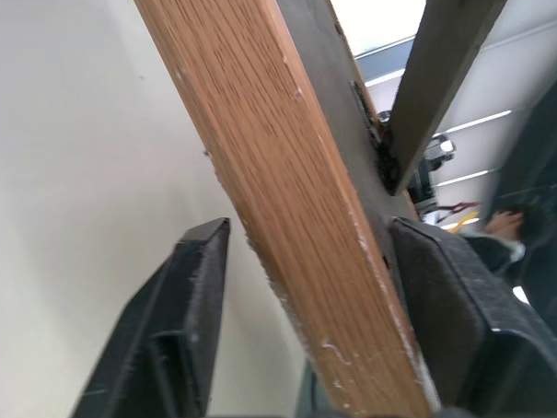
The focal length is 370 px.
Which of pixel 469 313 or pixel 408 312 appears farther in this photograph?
pixel 408 312

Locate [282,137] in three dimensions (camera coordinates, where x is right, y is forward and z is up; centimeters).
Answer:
(0.1, 8.2, 1.6)

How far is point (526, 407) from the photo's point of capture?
0.063 m

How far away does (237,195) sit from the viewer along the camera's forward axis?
8.8cm

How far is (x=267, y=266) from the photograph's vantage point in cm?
8.9

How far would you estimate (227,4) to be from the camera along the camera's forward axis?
0.080 m

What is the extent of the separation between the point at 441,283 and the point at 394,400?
1.32 inches

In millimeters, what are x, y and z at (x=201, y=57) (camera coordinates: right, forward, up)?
(-18, 84, 35)

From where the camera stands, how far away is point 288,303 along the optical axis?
0.287 ft

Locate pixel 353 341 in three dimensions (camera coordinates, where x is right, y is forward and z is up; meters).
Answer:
(0.017, 0.084, -0.031)

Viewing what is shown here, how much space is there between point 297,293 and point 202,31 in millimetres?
65

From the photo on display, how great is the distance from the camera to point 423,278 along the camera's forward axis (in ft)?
0.264

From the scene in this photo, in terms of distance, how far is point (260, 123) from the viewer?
83 mm

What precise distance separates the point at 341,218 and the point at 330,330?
27 millimetres

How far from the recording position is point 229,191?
91mm

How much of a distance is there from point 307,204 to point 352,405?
0.051m

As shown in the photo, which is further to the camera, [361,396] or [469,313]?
[361,396]

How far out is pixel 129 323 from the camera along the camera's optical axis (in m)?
0.065

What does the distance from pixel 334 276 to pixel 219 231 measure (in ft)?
0.109

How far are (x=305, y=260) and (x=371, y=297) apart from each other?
0.056ft
